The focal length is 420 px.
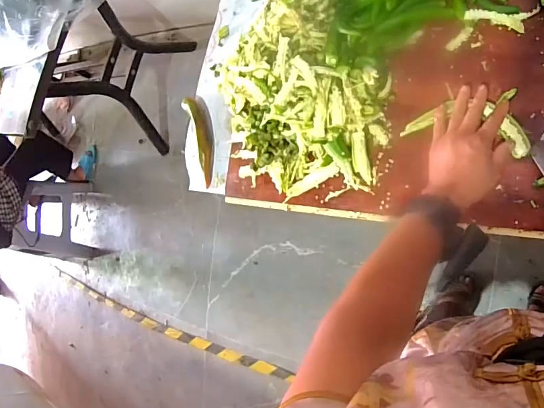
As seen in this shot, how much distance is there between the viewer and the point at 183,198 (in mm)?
1585

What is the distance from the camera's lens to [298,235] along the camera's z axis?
53.78 inches

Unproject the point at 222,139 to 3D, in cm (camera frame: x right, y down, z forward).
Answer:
(-8.6, -10.3, 67.7)

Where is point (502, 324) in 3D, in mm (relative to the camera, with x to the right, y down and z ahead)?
(217, 121, 344)

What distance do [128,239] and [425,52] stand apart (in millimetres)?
1521

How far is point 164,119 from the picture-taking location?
5.594ft

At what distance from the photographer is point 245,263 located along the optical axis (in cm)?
144.7

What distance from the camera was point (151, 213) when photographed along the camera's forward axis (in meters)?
1.673

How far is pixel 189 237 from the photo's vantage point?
1.567 m

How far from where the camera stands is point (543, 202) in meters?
0.424

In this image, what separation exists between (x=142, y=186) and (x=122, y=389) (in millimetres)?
886

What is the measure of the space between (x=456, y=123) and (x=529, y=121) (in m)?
0.099

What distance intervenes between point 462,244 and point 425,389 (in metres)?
0.224

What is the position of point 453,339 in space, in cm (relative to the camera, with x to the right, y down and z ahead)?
(17.7, 14.2, 37.6)

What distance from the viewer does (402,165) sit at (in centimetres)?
51.9

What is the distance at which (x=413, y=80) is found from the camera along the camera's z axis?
0.520 meters

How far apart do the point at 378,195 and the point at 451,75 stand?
0.623 ft
